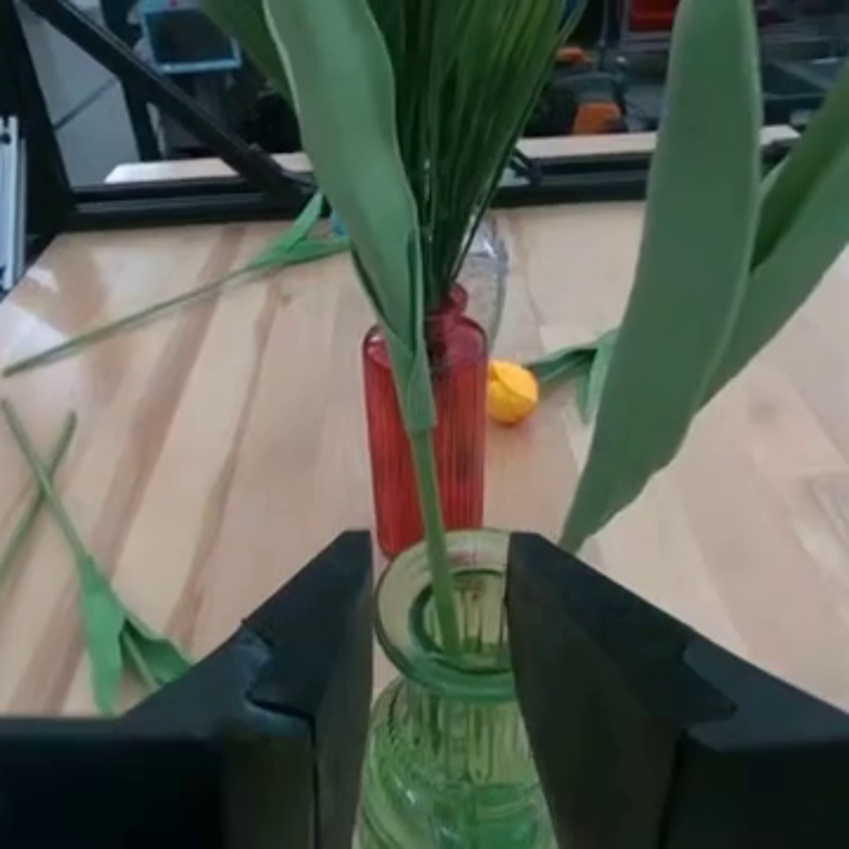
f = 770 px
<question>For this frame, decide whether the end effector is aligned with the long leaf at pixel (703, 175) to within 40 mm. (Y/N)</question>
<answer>N</answer>
